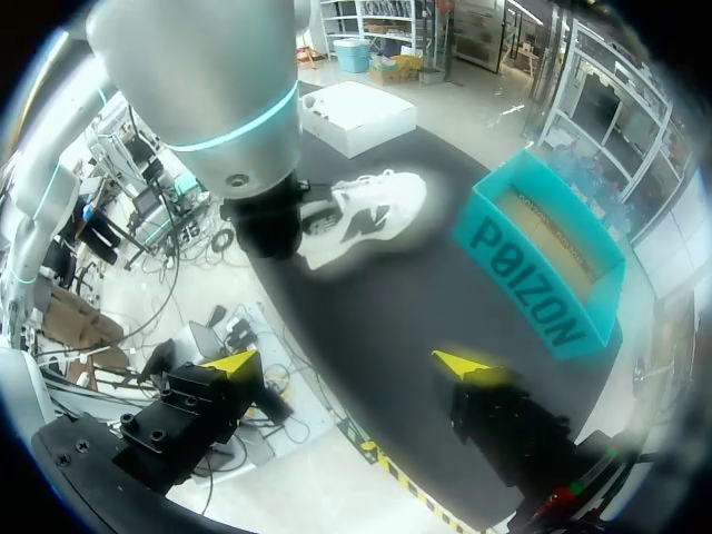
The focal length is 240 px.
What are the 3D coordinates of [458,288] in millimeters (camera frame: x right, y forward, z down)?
(228, 446, 39)

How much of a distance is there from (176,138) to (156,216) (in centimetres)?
203.8

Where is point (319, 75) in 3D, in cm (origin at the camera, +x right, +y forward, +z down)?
(-46.7, 288.0, -322.4)

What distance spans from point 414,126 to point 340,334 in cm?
70.7

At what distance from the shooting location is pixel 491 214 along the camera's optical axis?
13.94 inches

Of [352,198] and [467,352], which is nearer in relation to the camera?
[352,198]

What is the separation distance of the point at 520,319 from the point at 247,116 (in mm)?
550

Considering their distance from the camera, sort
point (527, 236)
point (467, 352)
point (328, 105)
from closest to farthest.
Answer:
point (467, 352)
point (527, 236)
point (328, 105)

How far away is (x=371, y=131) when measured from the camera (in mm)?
605

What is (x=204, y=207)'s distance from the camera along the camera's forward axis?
67.23 inches

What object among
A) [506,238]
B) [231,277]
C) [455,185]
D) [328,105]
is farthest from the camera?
[231,277]

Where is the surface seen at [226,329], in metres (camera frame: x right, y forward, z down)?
(-0.654, 1.117, 0.322)

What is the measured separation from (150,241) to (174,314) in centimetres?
75.7

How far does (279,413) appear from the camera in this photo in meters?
0.926

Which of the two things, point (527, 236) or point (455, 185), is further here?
point (455, 185)

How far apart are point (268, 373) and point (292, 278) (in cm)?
75.2

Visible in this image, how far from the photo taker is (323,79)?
2.750 m

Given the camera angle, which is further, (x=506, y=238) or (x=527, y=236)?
(x=527, y=236)

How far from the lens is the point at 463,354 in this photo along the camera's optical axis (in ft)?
1.279

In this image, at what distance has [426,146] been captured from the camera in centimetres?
64.5

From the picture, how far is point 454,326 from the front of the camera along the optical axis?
416 millimetres

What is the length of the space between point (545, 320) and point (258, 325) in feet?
3.878

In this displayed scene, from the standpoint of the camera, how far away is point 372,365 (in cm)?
40.6
